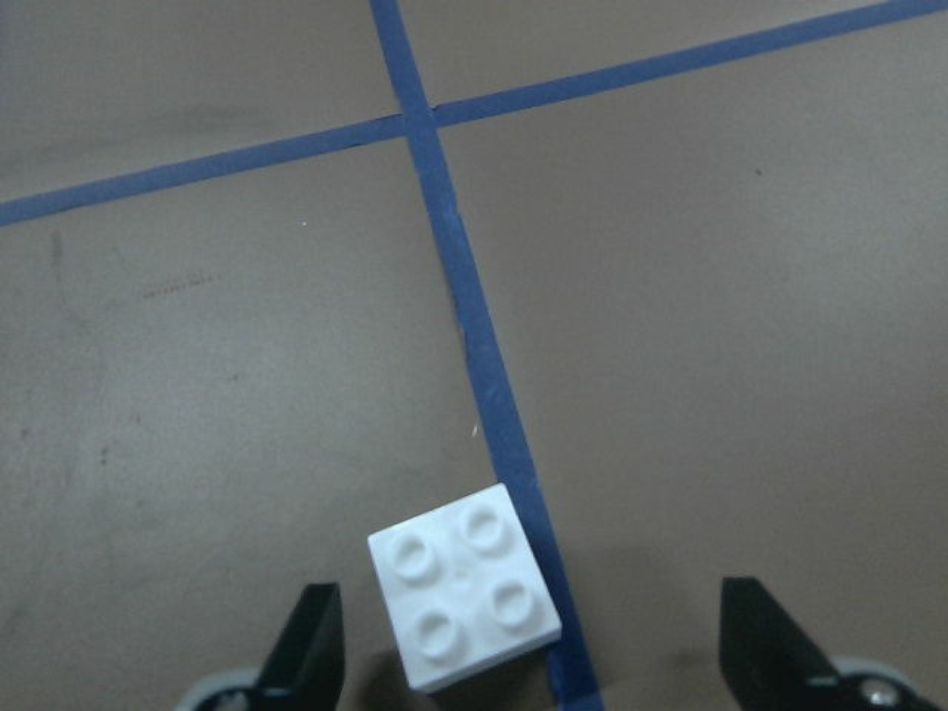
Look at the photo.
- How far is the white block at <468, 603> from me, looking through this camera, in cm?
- 13.6 cm
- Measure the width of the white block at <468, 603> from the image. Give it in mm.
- 30 mm
